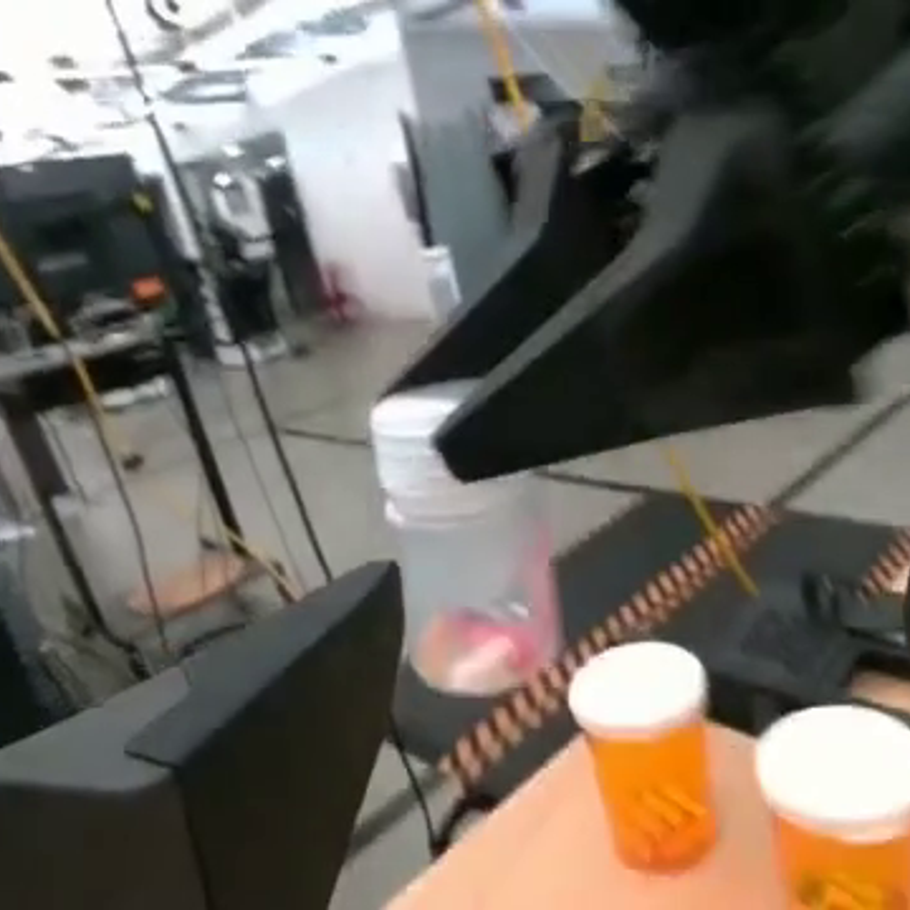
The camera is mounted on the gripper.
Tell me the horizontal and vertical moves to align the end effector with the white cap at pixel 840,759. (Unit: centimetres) 6.1 right, 9.5 down
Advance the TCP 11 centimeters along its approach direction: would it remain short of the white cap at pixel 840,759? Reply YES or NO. NO.
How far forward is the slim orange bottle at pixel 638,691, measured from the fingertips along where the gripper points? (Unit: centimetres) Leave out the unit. 12.9
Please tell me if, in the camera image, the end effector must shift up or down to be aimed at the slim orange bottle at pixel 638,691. down
